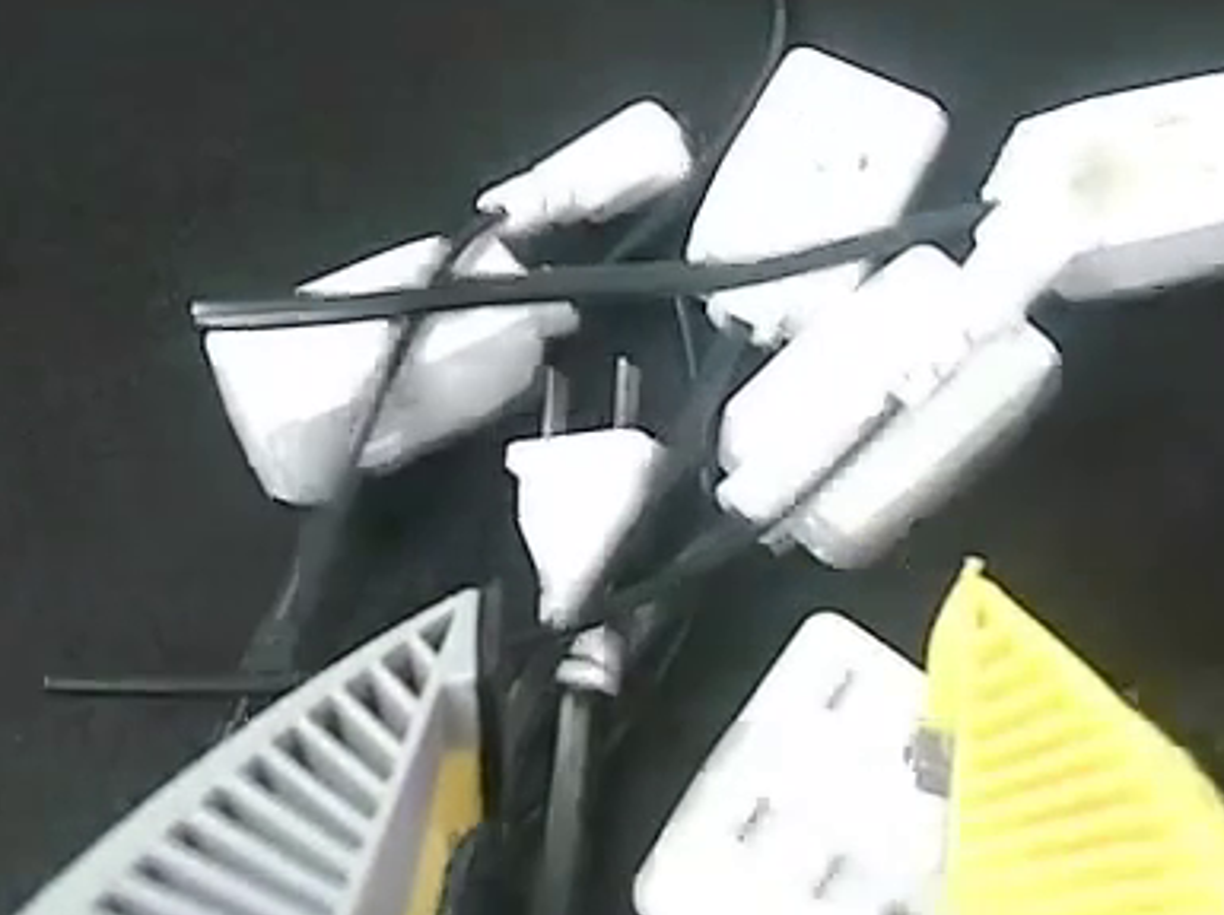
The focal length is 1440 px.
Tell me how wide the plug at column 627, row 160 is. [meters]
Around 0.014 m across.
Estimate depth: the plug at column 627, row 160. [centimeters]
That's 24.6 cm.
